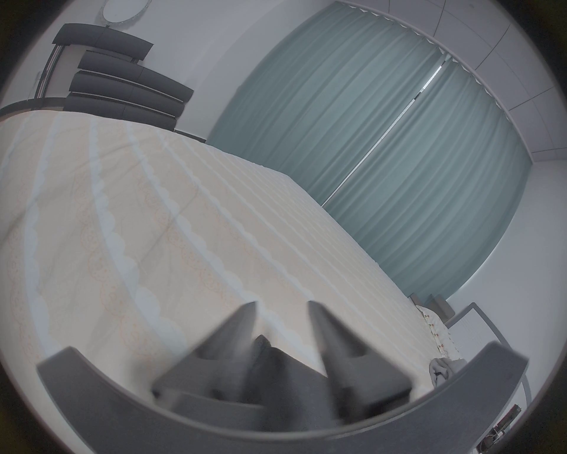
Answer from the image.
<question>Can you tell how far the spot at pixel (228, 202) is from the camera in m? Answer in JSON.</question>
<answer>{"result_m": 0.258}</answer>
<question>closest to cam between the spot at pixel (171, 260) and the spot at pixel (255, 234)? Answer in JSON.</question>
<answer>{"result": "spot at pixel (171, 260)"}</answer>
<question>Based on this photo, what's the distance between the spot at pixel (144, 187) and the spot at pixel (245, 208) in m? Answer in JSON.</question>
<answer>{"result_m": 0.171}</answer>
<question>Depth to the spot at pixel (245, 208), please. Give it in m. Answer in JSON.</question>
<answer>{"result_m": 0.282}</answer>
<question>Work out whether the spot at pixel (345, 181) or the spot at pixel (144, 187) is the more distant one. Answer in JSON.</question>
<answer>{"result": "spot at pixel (345, 181)"}</answer>
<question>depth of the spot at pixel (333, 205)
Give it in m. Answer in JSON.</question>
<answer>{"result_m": 1.318}</answer>
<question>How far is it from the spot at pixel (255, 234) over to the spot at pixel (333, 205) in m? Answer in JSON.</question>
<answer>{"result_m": 1.204}</answer>
